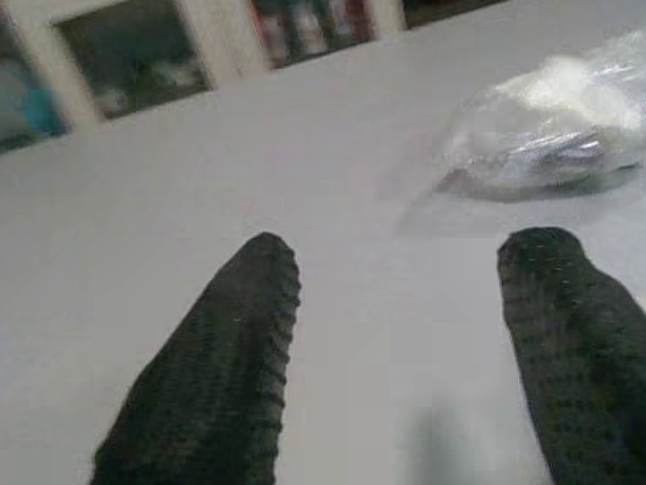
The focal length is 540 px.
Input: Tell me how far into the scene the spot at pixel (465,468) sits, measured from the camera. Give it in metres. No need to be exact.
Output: Maybe 0.21 m.
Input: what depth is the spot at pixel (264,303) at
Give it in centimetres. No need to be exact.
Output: I'd say 8 cm.
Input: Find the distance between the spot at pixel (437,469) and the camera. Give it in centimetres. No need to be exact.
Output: 21 cm.
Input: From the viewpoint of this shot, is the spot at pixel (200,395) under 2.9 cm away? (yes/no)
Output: No
